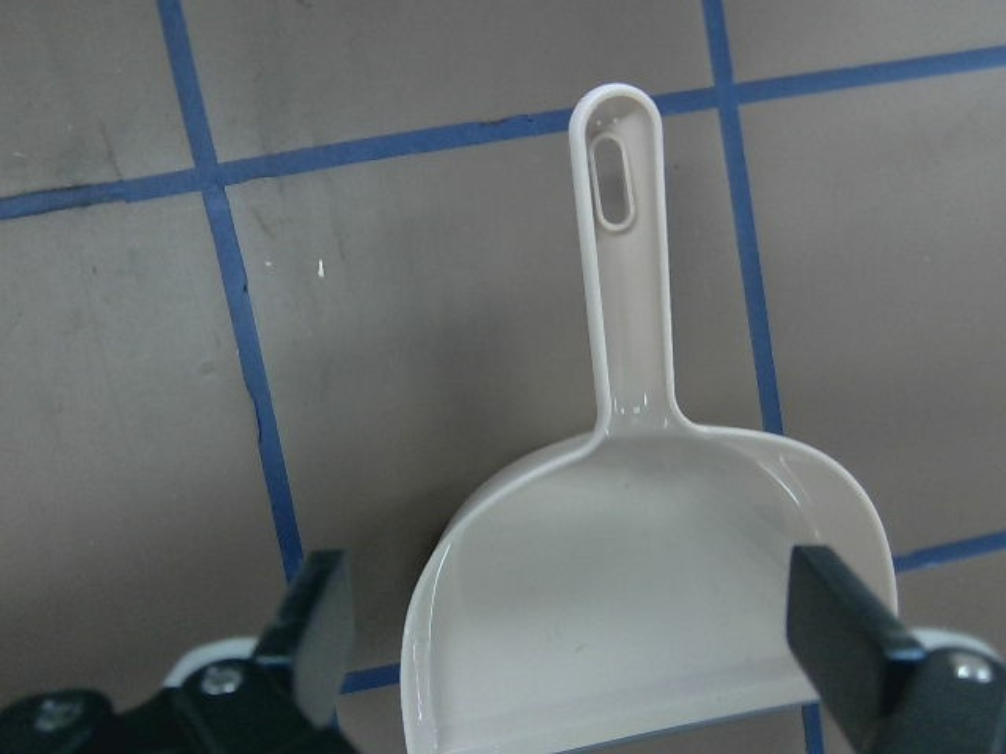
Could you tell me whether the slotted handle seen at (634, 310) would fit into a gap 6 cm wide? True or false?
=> true
